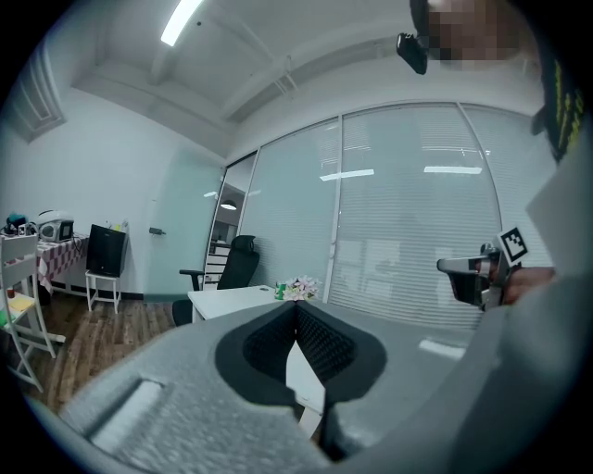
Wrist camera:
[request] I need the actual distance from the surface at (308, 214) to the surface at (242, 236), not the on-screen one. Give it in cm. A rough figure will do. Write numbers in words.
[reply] Sixty-nine centimetres
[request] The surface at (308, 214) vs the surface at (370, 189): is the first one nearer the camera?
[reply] No
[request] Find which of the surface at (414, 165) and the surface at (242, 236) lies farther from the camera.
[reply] The surface at (242, 236)
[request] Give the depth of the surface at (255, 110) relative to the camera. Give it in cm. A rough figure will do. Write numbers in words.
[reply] Two hundred twenty centimetres
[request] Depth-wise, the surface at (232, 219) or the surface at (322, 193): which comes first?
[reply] The surface at (322, 193)
